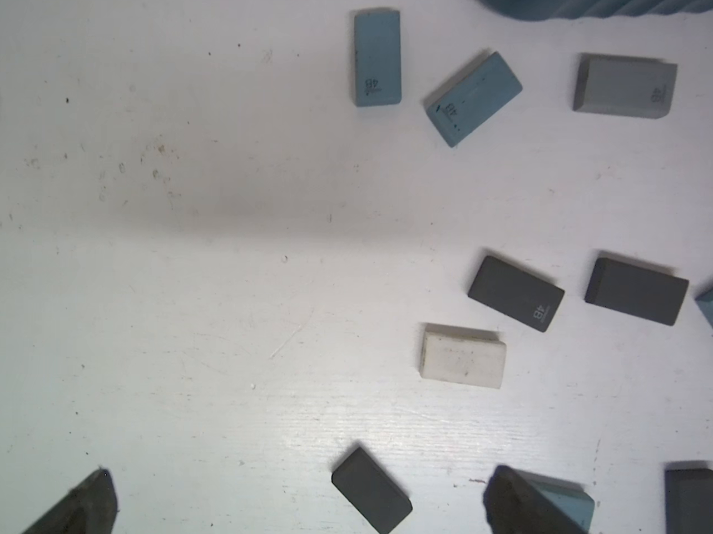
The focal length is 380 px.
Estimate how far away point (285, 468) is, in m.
0.23
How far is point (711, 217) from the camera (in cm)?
20.7
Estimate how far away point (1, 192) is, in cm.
23.8
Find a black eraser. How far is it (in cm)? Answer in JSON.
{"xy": [506, 288], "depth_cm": 21.0}
